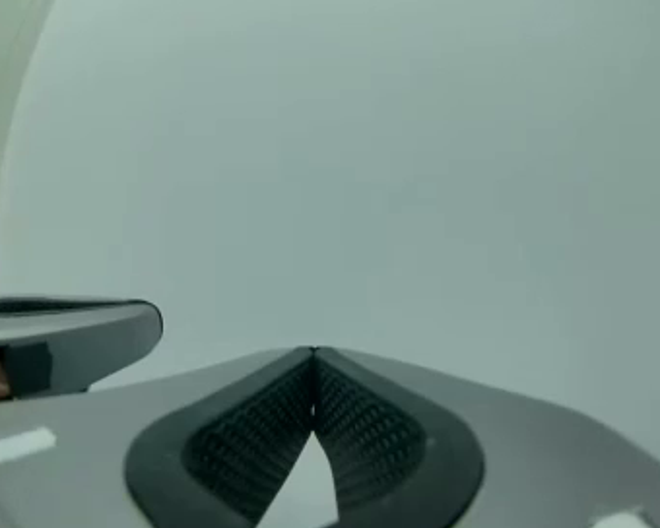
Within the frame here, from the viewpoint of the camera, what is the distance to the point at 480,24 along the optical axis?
26.7cm

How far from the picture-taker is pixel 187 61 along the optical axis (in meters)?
0.265

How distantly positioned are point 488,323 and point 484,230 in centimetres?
9.5

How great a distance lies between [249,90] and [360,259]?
0.699 ft

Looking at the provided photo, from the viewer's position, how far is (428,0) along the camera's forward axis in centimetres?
26.5

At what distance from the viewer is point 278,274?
28.2 cm

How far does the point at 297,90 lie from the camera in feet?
0.883

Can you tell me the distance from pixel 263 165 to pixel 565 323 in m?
0.373

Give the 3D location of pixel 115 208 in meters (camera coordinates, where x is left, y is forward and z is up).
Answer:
(0.238, 0.275, 0.053)

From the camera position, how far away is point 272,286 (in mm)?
283

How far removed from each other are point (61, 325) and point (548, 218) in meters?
0.395

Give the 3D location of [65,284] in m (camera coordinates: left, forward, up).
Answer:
(0.312, 0.278, -0.038)

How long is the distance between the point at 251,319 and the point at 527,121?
369 millimetres

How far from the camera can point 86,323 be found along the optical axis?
0.096m

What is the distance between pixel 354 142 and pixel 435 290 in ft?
0.548

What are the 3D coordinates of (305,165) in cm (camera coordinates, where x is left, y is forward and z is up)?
(2.4, 27.5, 9.6)

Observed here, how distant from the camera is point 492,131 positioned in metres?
0.273

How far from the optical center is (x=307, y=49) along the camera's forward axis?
0.873 feet
